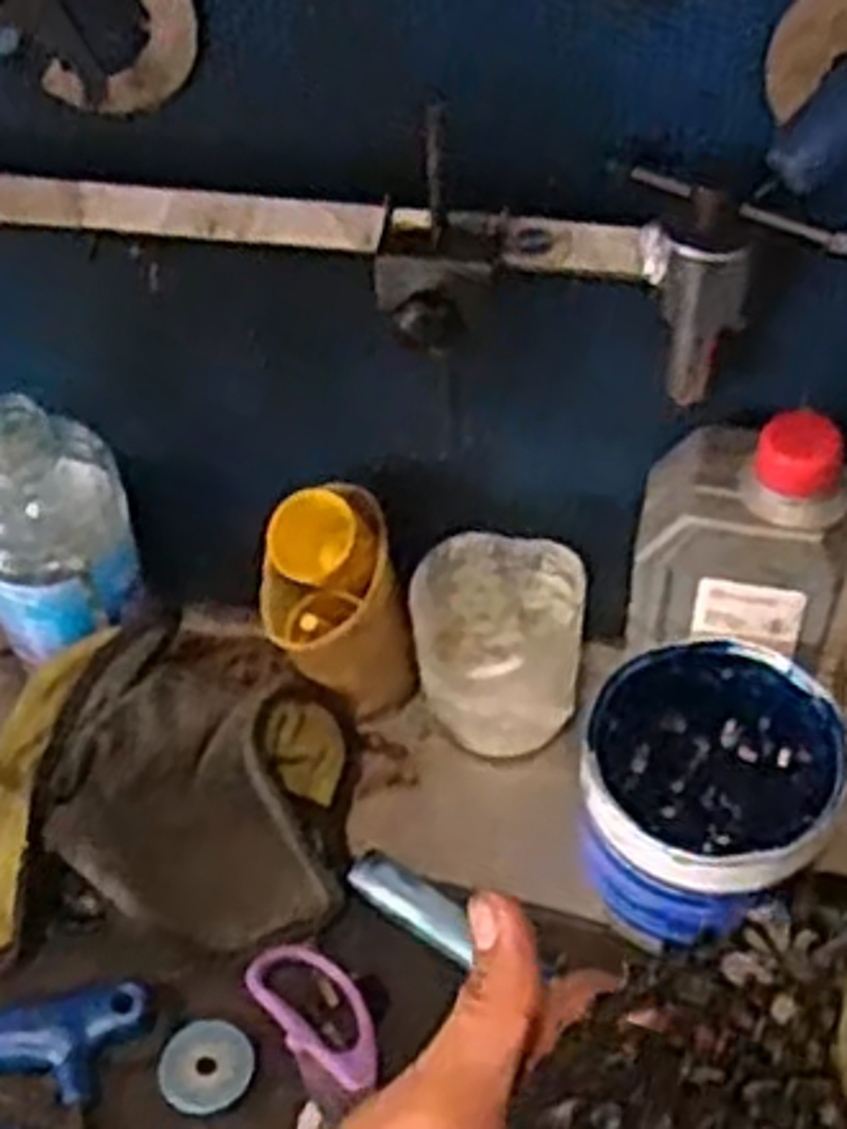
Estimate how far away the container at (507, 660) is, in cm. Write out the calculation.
Endpoints: (497, 533), (497, 760)
Physical size ≈ 9.9 cm
Size in pixels = 760 − 533 = 227 px
Focal length ≈ 1540 px
Distance = focal length × physical size ÷ size in pixels = 1540 × 9.9 ÷ 227 = 67.2 cm
